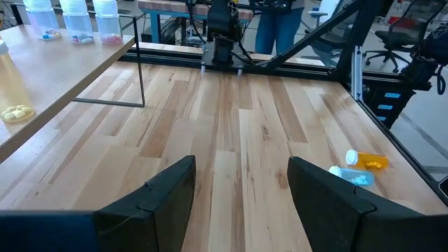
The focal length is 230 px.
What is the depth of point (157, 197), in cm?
6.5
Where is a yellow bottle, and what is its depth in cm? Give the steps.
Pixel: (358, 159)
Endpoints: (346, 156), (387, 165)
Apparent size = sqrt((387 - 346)^2 + (165 - 156)^2) = 42 px
Physical size ≈ 6.9 cm
Depth = focal length * physical size / apparent size = 230 * 6.9 / 42 = 37.8 cm
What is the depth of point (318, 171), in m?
0.088
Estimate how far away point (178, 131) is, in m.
0.425
